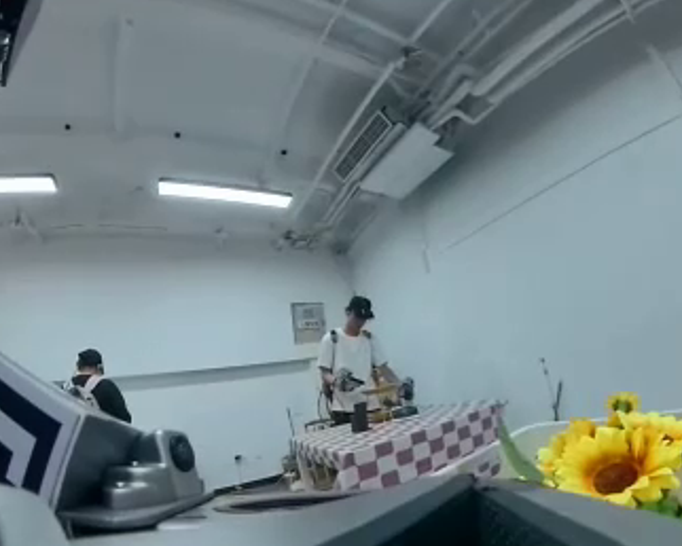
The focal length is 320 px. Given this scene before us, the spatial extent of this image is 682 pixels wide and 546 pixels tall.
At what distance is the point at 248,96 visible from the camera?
108.94 inches

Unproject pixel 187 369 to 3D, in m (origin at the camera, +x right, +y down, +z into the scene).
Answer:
(-1.811, 1.033, 3.735)

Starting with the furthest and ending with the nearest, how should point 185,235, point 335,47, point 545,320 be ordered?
point 185,235
point 335,47
point 545,320

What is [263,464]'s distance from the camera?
3.606 metres

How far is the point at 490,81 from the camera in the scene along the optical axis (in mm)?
1778

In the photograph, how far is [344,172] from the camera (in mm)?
3009

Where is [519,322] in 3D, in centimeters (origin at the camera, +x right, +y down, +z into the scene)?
(128.7, 35.4, 206.1)

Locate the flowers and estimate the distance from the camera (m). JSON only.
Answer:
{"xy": [625, 458], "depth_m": 0.142}

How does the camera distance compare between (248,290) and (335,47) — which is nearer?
(335,47)

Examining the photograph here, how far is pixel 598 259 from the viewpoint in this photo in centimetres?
151.6

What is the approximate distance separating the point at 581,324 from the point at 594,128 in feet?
4.421

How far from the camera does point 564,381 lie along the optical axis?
167.3cm

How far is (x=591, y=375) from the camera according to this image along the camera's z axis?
4.889 ft

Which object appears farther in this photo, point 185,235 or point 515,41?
point 185,235

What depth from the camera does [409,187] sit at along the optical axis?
3095 mm

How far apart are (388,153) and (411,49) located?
38.07 inches

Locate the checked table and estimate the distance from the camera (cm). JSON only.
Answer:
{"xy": [409, 449], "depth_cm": 120.6}

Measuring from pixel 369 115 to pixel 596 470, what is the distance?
10.568 ft

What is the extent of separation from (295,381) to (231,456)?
115.7cm
